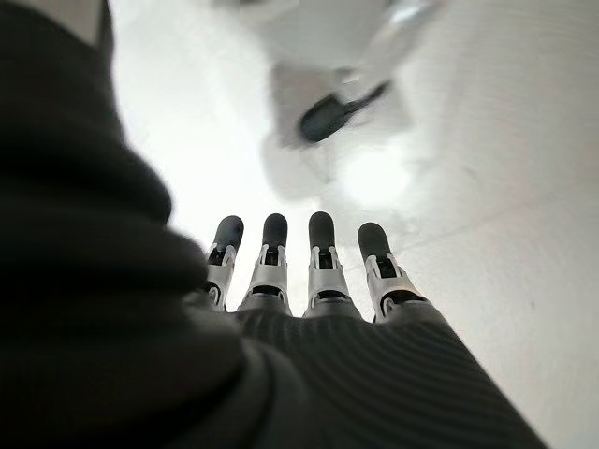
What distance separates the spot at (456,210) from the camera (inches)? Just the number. 14.8
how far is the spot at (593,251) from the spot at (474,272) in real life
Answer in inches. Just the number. 5.7
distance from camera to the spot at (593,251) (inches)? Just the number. 13.7
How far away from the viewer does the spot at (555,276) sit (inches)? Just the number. 14.3
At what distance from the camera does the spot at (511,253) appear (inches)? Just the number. 14.6
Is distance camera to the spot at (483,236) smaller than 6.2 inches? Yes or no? No.
